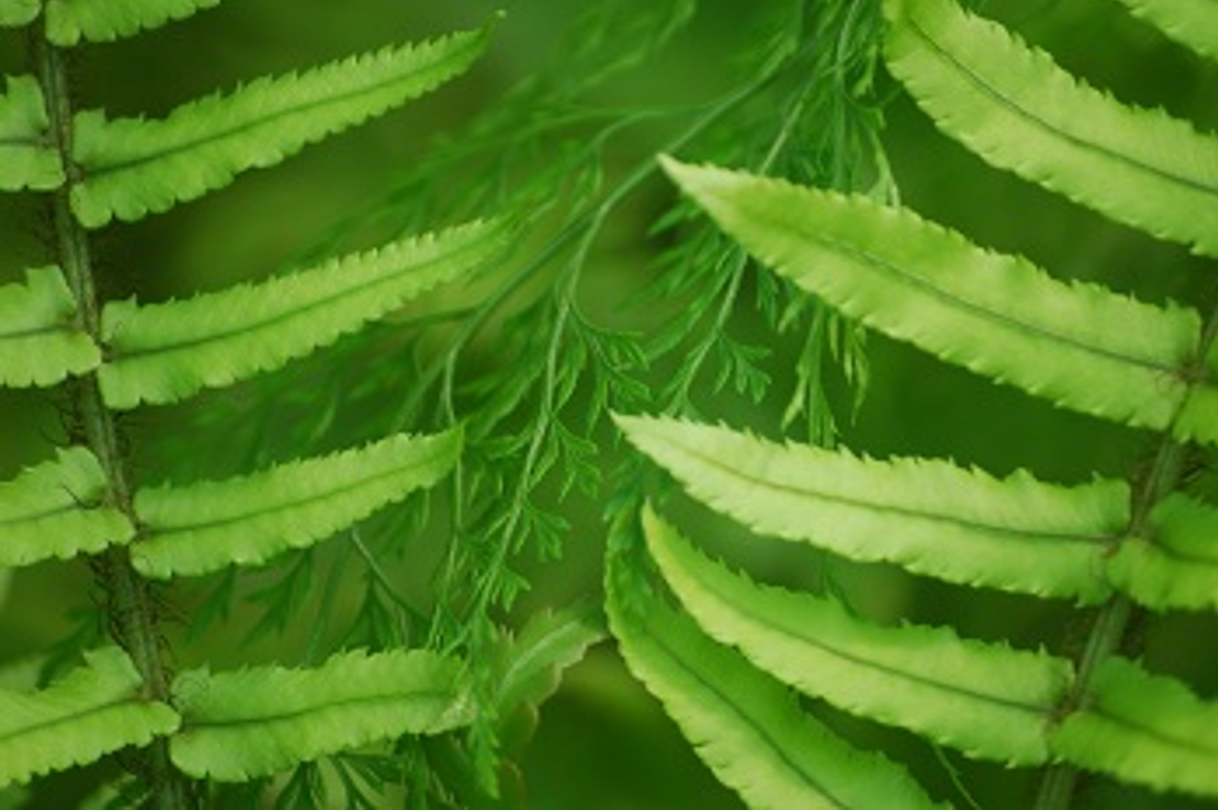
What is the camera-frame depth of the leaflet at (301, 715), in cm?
136.0
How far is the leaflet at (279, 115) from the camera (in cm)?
137.0
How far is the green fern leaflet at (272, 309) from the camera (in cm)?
140.0
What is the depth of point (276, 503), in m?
1.357
